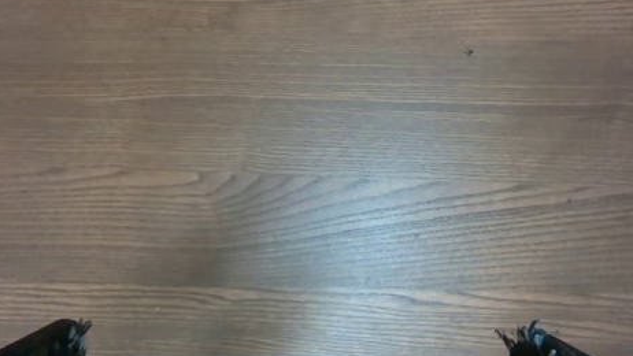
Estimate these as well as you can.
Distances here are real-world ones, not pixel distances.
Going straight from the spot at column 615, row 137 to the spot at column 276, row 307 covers 0.440 m.
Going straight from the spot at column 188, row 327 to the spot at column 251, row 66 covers 0.297 m.
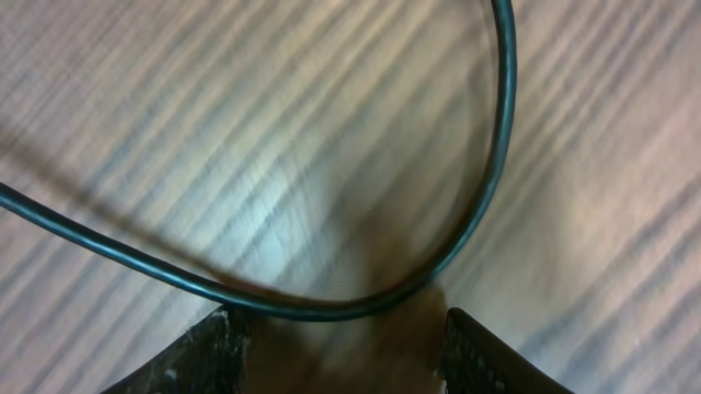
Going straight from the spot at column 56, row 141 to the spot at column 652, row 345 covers 0.182 m.
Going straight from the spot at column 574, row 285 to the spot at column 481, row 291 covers 0.026 m.
